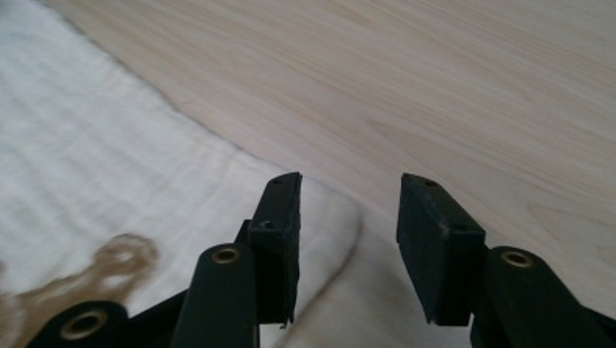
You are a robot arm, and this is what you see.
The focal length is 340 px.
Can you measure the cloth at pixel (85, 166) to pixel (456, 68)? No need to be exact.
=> 183 mm.
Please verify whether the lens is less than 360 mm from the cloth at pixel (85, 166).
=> Yes.
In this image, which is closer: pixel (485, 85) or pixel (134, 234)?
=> Pixel (134, 234).
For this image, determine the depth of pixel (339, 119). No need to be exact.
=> 158 mm.
